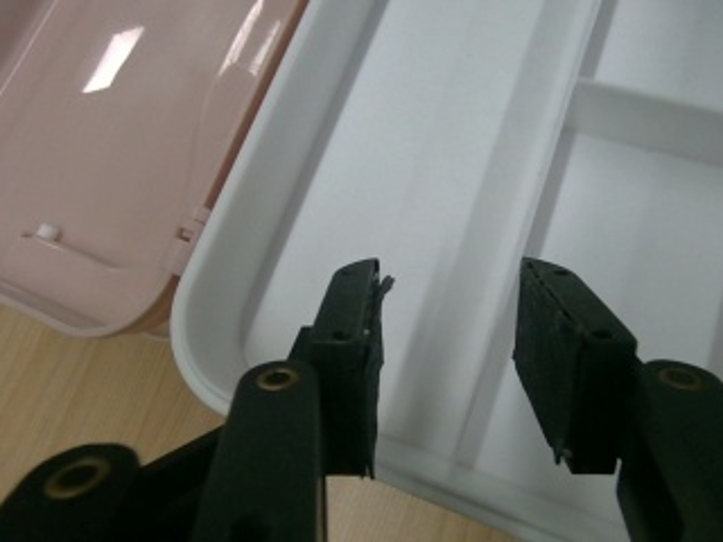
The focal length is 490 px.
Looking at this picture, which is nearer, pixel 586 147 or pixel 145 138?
pixel 586 147

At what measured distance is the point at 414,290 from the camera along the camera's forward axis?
0.484ft

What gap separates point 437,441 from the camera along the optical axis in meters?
0.135

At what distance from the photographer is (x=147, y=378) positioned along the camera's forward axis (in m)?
0.269

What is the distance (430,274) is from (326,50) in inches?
3.10

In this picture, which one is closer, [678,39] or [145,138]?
[678,39]

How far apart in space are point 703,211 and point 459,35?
0.096 meters

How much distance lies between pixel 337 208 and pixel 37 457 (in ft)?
0.757

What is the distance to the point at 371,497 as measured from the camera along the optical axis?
0.756ft

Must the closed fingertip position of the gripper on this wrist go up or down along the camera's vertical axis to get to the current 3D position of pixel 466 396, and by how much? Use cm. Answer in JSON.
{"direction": "down", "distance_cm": 2.8}

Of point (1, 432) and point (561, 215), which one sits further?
point (1, 432)

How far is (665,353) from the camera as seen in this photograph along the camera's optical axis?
0.130 metres

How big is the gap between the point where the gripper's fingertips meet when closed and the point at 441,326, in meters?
0.032

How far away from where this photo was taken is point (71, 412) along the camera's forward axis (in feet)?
0.896

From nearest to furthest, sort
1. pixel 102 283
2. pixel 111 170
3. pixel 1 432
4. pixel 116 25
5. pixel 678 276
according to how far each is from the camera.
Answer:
pixel 678 276 → pixel 102 283 → pixel 111 170 → pixel 116 25 → pixel 1 432

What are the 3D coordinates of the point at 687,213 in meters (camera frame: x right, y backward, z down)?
(0.096, -0.137, -0.017)

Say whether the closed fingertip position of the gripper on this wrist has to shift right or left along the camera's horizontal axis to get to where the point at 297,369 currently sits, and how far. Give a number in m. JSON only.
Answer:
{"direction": "left", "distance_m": 0.028}

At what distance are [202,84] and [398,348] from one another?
13.1 centimetres

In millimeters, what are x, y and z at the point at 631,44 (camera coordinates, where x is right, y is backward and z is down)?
(88, -152, -74)

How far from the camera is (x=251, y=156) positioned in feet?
0.464

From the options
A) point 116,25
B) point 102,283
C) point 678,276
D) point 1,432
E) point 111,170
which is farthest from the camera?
point 1,432

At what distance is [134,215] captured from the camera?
184 millimetres

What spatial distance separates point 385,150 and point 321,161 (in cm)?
2.1

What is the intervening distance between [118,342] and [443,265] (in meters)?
0.208

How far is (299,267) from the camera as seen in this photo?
0.510 ft

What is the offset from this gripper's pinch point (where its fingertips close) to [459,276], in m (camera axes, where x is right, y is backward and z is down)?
(0.011, -0.033, -0.006)

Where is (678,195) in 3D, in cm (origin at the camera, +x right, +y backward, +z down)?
(9.5, -13.8, -2.3)
